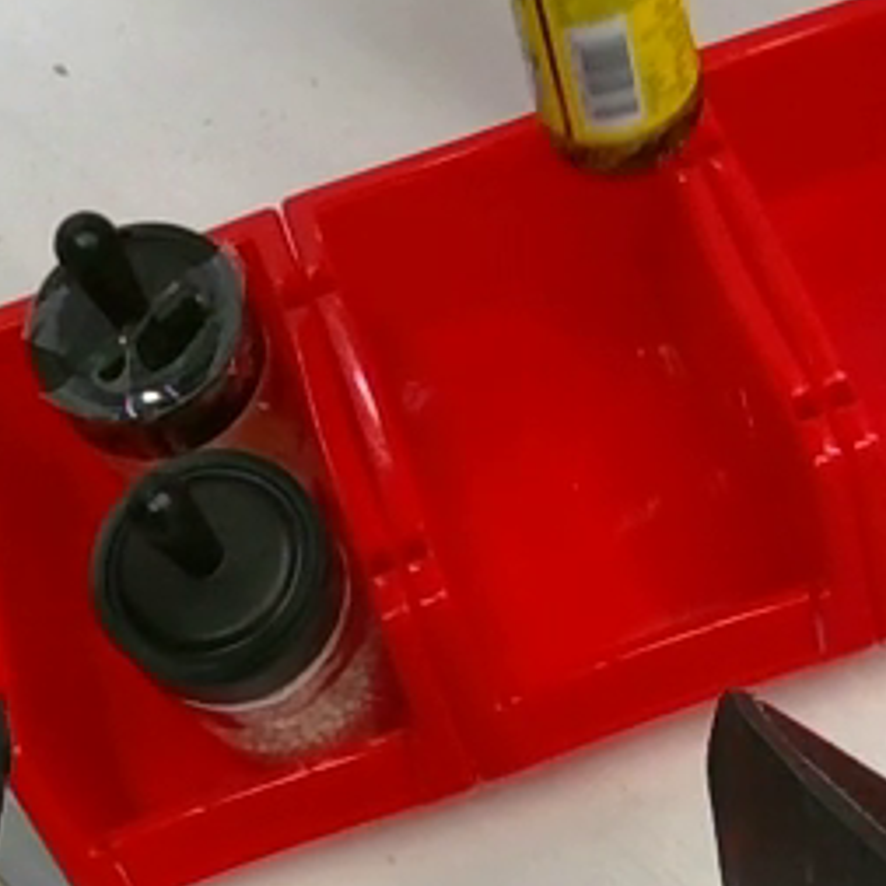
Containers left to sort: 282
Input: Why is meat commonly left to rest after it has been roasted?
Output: Resting allows the meat to retain more of its juices when it is carved.
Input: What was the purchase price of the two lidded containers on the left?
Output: The photo cannot show that.
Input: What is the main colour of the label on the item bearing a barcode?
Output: The label is mainly yellow.
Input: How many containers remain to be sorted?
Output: 282 containers
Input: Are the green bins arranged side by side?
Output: Yes, but the bins are red.
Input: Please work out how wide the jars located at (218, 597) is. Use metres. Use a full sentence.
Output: Edge to edge, the jars located at (218, 597) spans 0.057 m.
